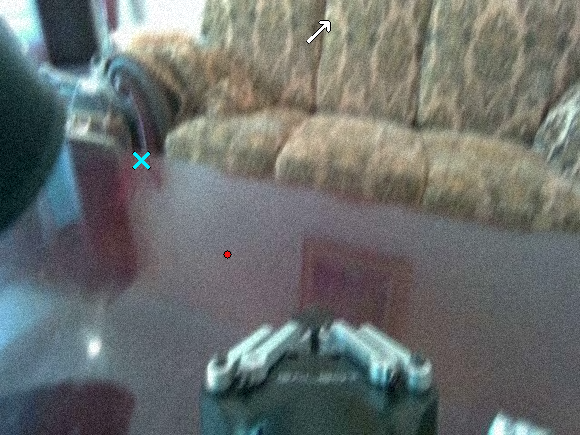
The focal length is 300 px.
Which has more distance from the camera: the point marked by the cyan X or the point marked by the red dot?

point marked by the cyan X

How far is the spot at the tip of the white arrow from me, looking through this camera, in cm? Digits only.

156.9

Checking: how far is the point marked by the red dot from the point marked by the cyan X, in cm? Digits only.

48.4

